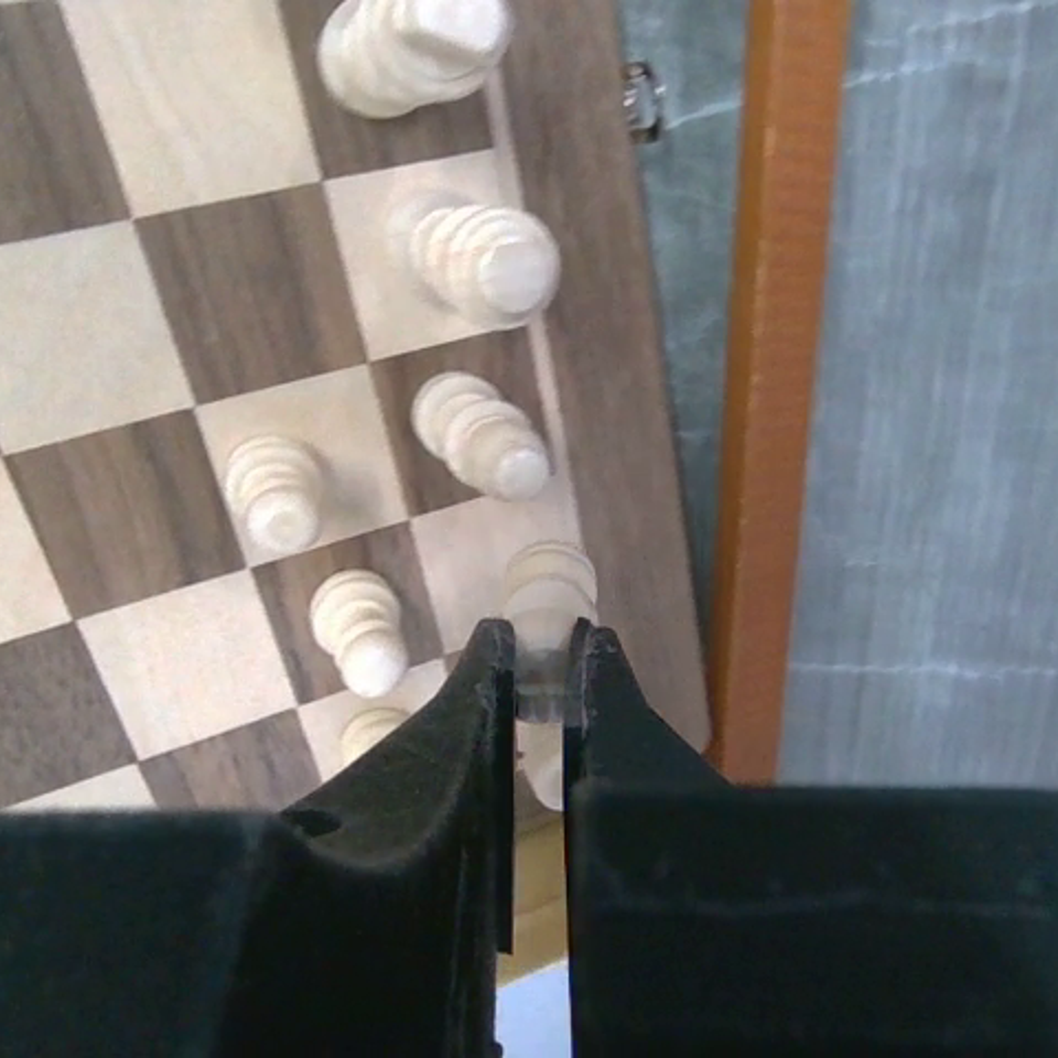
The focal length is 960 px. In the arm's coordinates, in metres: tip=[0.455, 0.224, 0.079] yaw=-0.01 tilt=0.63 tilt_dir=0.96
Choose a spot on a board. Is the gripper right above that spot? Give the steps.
Board: at (16, 210)
Spot straight below the gripper: (478, 543)
Gap right in the image ≈ -0.069 m
Gap up in the image ≈ 0.063 m
Image right, in the arm's axes = (cos(yaw), sin(yaw)) = (cos(-0.01), sin(-0.01)) = (1.000, -0.010)
Image up, in the arm's axes = (-sin(yaw), cos(yaw)) = (0.010, 1.000)
Move = gap right · image right + gap up · image up = -0.069 · (1.000, -0.010) + 0.063 · (0.010, 1.000) = (-0.068, 0.064) m
Target = tip + move = (0.455, 0.224) + (-0.068, 0.064) = (0.387, 0.288) m
Distance to move = √((-0.068)² + 0.064²) = 0.093 m
Lined up (within 0.02 m)? 0.093 ≥ 0.02, so no
